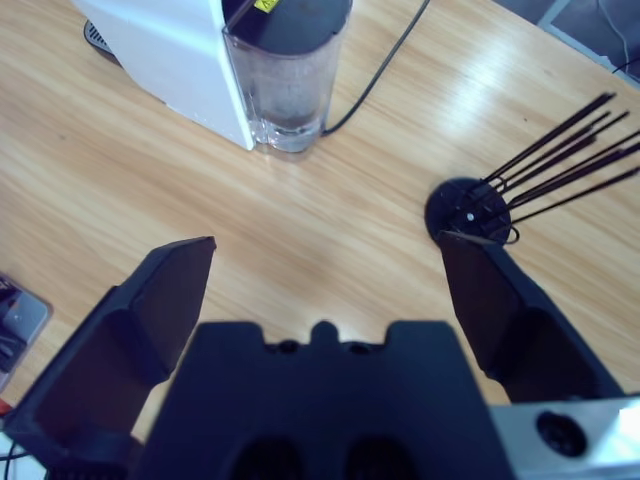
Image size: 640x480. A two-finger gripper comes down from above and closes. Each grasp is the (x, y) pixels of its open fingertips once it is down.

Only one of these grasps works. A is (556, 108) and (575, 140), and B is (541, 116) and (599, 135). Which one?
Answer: A

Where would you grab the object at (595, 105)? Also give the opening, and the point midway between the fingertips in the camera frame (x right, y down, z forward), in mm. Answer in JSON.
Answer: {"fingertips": [[563, 105], [584, 135]], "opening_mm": 29, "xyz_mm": [195, -105, 230]}

